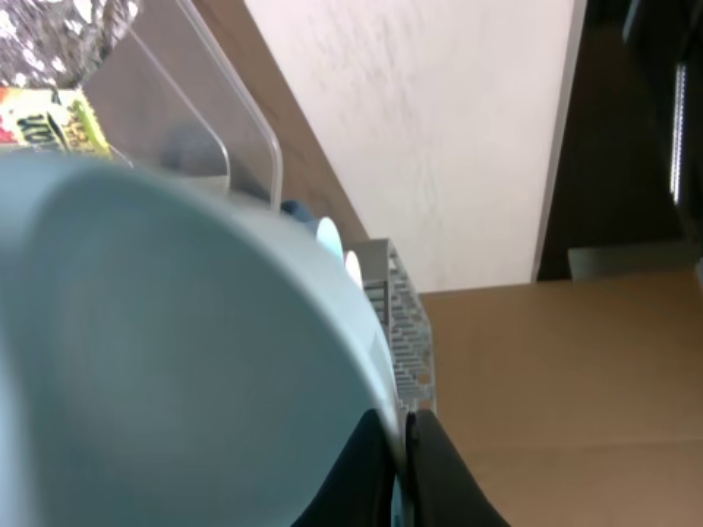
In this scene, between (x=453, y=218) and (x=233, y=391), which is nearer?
(x=233, y=391)

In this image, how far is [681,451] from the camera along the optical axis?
0.98m

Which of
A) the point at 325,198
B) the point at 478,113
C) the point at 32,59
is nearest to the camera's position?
the point at 32,59

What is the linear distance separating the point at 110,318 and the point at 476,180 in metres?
0.77

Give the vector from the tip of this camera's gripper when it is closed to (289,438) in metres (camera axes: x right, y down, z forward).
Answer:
(-0.024, 0.011, 0.028)

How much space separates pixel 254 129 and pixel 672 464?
1.16 metres

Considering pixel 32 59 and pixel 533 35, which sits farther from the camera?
pixel 533 35

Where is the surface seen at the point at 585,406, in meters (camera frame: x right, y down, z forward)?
(0.557, 0.341, 1.081)

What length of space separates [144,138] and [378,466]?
0.955 ft

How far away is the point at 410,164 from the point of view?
2.589 ft

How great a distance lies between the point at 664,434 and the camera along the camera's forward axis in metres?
1.01

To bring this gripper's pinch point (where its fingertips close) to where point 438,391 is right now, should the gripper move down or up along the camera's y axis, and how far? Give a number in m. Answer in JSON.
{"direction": "down", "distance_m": 0.293}

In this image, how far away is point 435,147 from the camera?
74.3cm

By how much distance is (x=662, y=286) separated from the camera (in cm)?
112.6

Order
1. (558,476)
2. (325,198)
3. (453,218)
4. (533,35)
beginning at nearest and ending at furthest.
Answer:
1. (533,35)
2. (325,198)
3. (453,218)
4. (558,476)

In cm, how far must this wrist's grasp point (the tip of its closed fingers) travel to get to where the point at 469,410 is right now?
114.8

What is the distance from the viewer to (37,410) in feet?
0.42

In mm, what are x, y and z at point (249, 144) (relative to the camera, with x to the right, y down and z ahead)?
(-63, -75, 305)

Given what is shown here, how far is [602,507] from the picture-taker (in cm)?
99.6

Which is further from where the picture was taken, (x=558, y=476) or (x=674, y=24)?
(x=674, y=24)

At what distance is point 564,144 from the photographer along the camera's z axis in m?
0.74

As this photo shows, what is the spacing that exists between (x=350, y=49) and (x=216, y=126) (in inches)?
13.64

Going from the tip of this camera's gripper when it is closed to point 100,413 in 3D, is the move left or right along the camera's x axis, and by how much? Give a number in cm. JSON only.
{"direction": "left", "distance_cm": 7.5}

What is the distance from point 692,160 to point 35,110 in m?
2.58

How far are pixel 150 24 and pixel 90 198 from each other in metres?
0.17

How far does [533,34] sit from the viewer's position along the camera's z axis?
0.55 meters

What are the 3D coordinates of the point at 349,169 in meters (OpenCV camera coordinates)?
(-0.002, -0.158, 0.803)
